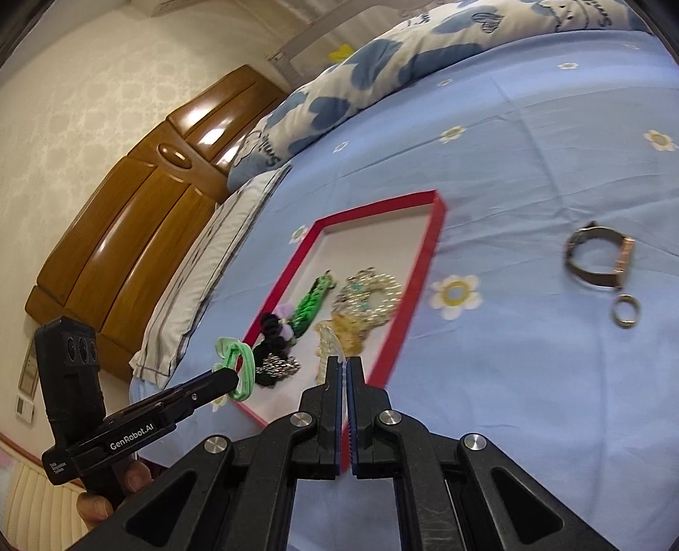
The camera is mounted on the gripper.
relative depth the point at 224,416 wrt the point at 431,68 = -11.3 inches.
